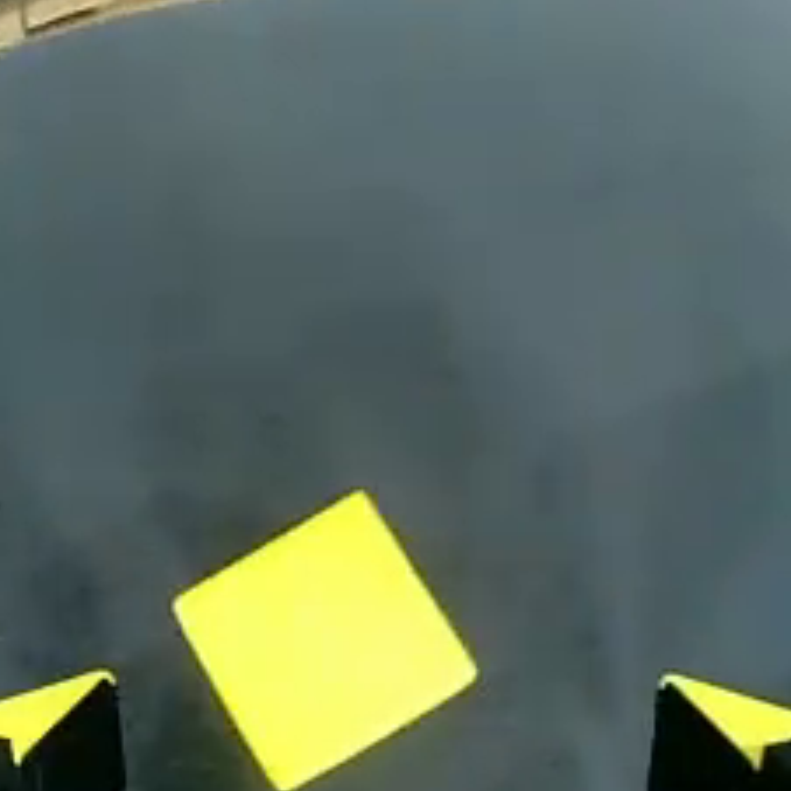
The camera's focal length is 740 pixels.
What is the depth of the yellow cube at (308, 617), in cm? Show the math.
Real span: about 3.2 cm
Edges: (266, 546), (380, 735)
Span in the image = sqrt((380 - 266)^2 + (735 - 546)^2) = 221 px
Distance = focal length * real span / span in the image = 740 * 3.2 / 221 = 10.7 cm
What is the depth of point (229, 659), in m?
0.100
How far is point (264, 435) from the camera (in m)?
0.135
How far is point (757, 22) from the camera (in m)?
0.183
